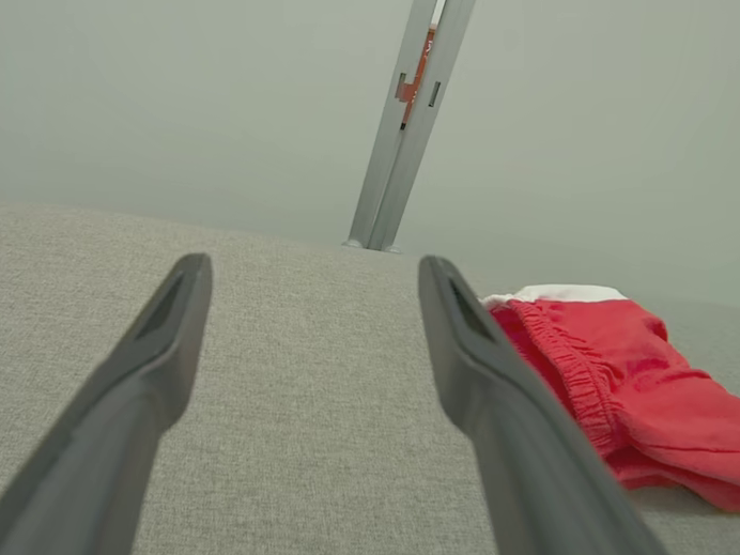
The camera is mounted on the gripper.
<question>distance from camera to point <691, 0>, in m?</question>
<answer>0.74 m</answer>
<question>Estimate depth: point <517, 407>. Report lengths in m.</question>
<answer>0.08 m</answer>
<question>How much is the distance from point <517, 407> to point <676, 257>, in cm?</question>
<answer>102 cm</answer>
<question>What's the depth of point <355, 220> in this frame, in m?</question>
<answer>0.82 m</answer>
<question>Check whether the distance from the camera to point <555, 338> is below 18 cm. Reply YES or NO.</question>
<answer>NO</answer>
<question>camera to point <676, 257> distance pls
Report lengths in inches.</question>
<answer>38 in</answer>
